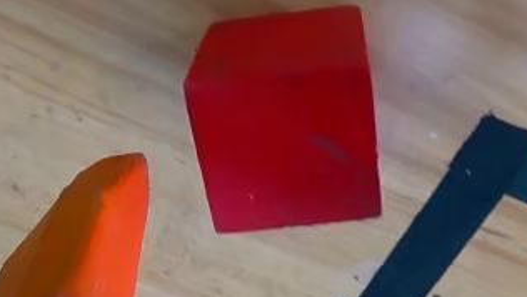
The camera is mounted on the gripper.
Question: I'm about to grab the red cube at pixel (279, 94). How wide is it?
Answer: 1.5 inches

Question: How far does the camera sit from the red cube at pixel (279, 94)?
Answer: 5.4 inches

